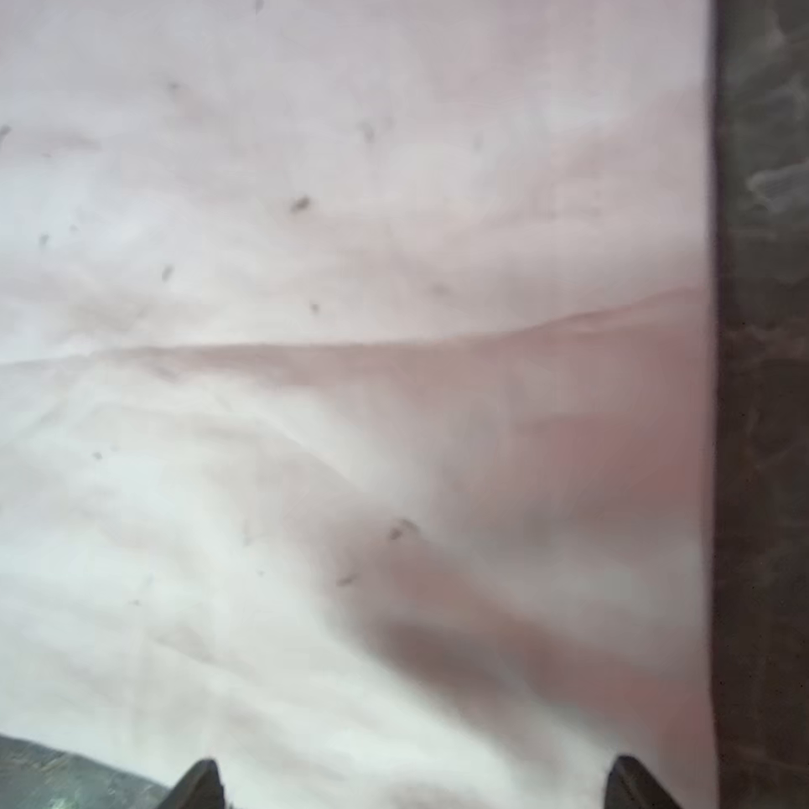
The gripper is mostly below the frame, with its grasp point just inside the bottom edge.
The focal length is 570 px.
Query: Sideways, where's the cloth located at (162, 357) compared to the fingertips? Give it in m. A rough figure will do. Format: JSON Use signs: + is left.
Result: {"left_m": 0.06}
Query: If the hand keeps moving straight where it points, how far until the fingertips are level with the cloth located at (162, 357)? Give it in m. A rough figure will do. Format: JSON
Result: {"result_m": 0.07}
